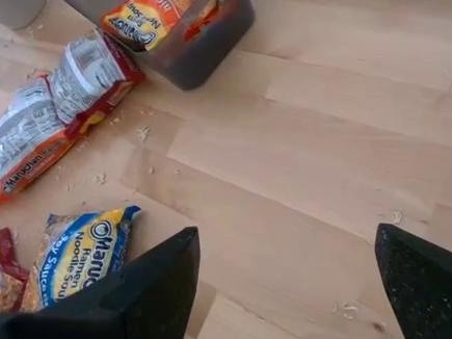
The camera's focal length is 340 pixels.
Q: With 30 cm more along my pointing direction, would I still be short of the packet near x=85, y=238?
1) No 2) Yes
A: 1
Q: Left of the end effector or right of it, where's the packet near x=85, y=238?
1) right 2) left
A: 2
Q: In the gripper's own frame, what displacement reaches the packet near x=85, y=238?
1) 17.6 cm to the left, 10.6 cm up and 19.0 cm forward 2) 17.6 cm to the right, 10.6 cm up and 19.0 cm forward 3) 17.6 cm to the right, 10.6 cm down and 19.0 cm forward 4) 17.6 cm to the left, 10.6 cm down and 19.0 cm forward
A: 4
